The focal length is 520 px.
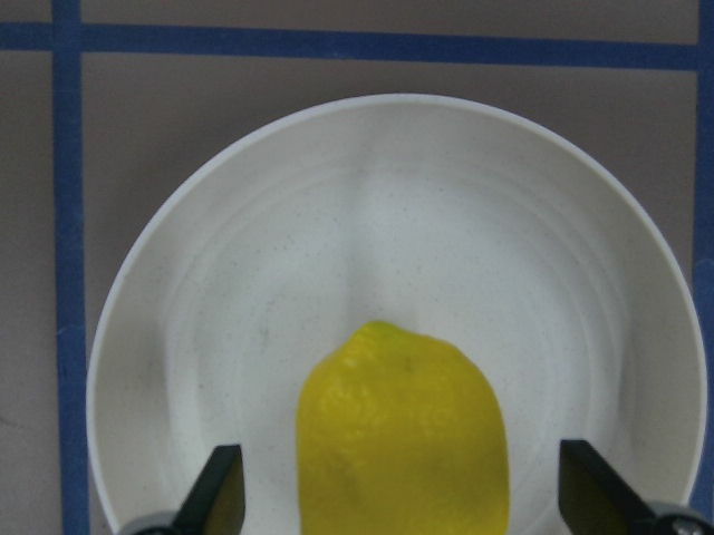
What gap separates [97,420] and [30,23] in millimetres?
137

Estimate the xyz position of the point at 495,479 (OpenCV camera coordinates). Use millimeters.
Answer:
(35, 55, 134)

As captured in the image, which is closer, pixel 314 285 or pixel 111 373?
pixel 111 373

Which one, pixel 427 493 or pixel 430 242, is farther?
pixel 430 242

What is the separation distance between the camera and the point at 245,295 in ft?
0.600

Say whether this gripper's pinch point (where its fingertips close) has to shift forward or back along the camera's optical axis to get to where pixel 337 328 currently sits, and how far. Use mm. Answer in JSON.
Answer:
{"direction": "forward", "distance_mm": 26}

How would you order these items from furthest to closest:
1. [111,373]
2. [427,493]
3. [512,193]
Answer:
[512,193] → [111,373] → [427,493]

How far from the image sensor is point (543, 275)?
0.189 meters

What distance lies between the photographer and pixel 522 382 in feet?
0.628

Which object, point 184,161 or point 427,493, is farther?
point 184,161

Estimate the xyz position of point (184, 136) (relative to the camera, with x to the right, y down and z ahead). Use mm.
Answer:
(-62, -46, 183)

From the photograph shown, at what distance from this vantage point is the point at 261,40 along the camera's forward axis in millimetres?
183

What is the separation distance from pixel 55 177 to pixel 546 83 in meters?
0.179

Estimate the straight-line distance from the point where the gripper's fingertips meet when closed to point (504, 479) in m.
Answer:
0.035

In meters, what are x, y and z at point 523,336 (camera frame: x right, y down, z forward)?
(0.060, 0.025, 0.191)

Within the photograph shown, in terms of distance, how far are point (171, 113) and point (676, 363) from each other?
7.68 inches

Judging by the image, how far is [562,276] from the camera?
18.8 cm

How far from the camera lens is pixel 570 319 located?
18.9cm

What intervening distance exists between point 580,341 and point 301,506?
4.53 inches

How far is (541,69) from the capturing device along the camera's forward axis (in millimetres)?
188

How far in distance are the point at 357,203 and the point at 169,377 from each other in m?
0.089

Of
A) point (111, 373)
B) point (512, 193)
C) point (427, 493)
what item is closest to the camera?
point (427, 493)

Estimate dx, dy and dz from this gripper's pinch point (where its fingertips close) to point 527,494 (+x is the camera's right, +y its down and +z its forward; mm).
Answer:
(50, 27, 32)

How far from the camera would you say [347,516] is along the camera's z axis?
128 millimetres

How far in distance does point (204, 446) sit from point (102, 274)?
71 mm

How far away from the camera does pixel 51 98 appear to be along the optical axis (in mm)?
180

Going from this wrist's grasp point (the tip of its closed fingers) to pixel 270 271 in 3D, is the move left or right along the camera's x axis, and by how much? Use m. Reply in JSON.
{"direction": "left", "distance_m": 0.043}
